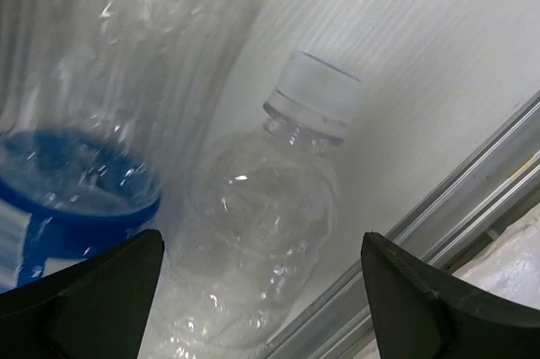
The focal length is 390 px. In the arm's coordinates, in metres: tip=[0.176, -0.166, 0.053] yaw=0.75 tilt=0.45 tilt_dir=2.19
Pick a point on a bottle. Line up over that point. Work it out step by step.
Bottle: pixel (260, 218)
Spot straight below the gripper: (257, 191)
Offset right in the picture ≈ 0.001 m
Offset up in the picture ≈ -0.015 m
Picture right, in the arm's axes = (cos(yaw), sin(yaw)) = (cos(0.75), sin(0.75)) = (0.732, 0.682)
Picture up, in the arm's axes = (-sin(yaw), cos(yaw)) = (-0.682, 0.732)
Move = offset right × picture right + offset up × picture up = 0.001 × (0.732, 0.682) + (-0.015) × (-0.682, 0.732) = (0.011, -0.010) m
Target = tip + move = (0.176, -0.166) + (0.011, -0.010) = (0.187, -0.176) m
Distance to move = √(0.011² + (-0.010)²) = 0.015 m
Already lined up (within 0.02 m)? 0.015 < 0.02, so yes
